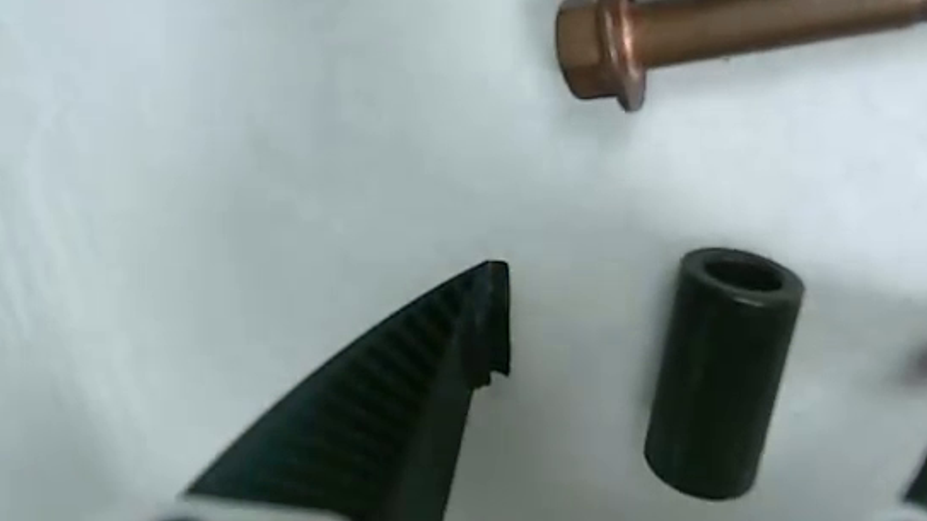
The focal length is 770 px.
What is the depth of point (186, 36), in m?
0.14
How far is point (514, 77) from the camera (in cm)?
12.0
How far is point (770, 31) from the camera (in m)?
0.10
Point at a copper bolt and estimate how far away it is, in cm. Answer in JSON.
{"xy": [765, 17], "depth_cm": 9.8}
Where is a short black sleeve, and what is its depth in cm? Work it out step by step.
Pixel: (722, 368)
Edges: (695, 495), (748, 251)
Apparent size = √((748 - 695)² + (495 - 251)²) = 250 px
True size ≈ 3.8 cm
Depth = focal length · true size / apparent size = 770 · 3.8 / 250 = 11.7 cm
